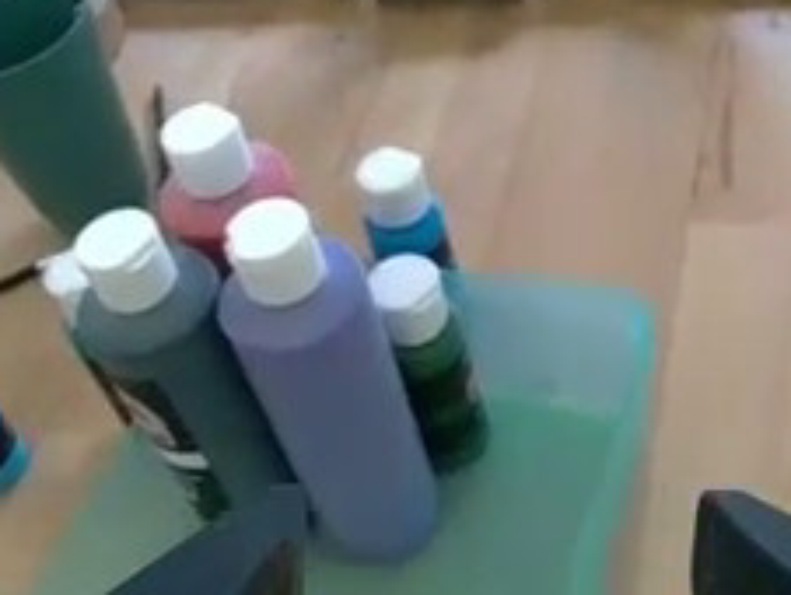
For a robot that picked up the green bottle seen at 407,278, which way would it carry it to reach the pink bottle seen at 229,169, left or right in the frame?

left

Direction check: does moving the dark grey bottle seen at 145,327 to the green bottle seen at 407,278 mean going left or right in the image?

right

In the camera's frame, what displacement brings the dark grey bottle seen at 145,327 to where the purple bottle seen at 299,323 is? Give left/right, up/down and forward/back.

5.0 centimetres right, 0.1 centimetres up and 1.0 centimetres back

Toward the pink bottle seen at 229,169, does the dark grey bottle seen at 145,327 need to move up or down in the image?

up

